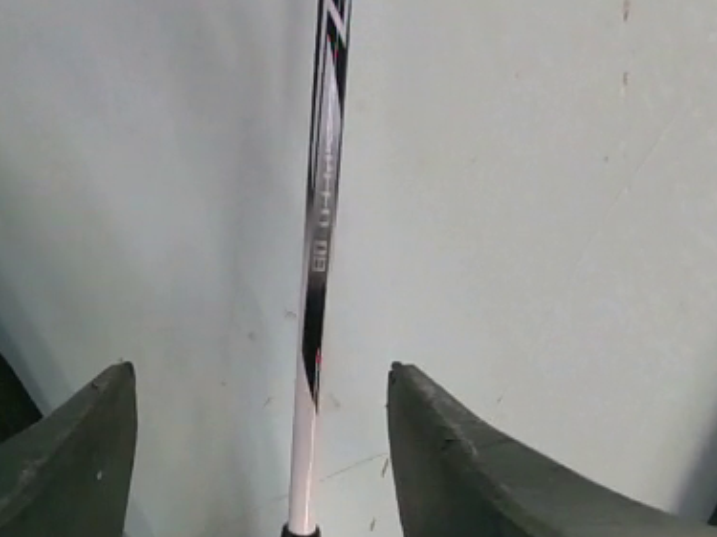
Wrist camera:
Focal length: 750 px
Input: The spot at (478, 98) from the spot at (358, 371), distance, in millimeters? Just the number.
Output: 77
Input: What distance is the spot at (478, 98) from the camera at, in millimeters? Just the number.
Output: 180
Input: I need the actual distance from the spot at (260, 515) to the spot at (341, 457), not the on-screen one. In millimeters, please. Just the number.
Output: 33
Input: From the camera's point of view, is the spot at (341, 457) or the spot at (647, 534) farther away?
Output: spot at (341, 457)
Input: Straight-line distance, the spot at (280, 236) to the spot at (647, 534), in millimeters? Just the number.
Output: 139
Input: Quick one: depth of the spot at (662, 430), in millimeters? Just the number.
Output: 192
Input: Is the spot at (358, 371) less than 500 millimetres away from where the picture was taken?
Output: yes
